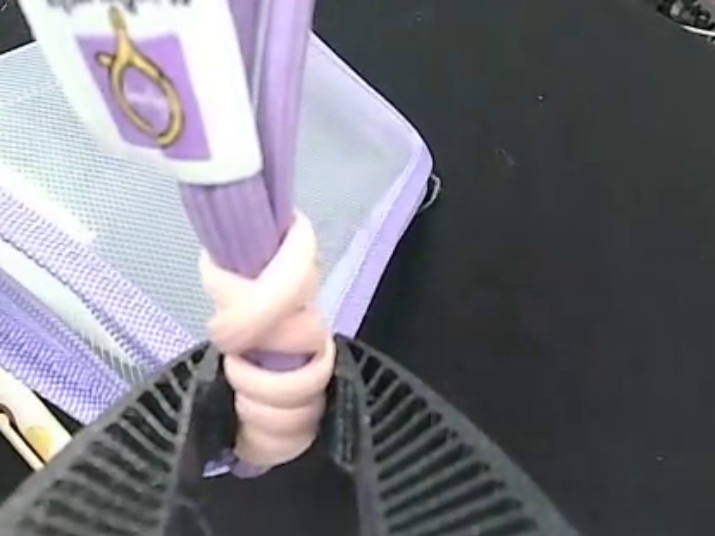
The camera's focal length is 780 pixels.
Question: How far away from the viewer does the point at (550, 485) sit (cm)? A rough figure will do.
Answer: 30 cm

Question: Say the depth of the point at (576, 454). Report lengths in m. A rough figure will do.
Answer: 0.31 m

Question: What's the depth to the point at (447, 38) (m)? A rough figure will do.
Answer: 0.38 m

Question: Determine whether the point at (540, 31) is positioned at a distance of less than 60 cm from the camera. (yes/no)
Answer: yes

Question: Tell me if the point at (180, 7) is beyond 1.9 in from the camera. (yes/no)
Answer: yes

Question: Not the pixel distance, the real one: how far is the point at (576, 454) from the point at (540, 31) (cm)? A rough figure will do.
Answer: 21 cm

